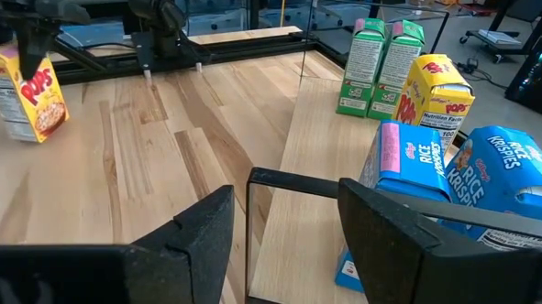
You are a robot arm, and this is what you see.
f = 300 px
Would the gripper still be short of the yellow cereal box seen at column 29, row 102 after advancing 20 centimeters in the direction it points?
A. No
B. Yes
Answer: B
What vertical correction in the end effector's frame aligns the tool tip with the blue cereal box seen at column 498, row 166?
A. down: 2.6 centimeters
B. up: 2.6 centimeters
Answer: A
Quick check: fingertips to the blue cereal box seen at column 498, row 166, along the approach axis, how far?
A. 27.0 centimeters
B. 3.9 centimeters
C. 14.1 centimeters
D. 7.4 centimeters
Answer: D
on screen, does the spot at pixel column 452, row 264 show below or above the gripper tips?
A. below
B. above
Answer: A
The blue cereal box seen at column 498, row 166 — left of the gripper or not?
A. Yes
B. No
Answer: B
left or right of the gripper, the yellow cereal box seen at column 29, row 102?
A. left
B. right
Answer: A
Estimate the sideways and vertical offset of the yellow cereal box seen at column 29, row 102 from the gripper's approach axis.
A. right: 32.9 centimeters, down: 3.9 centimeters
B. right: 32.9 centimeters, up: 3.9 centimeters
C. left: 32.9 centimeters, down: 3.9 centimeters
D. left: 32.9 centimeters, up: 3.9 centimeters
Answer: C
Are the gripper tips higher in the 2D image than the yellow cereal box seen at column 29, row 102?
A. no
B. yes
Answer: A
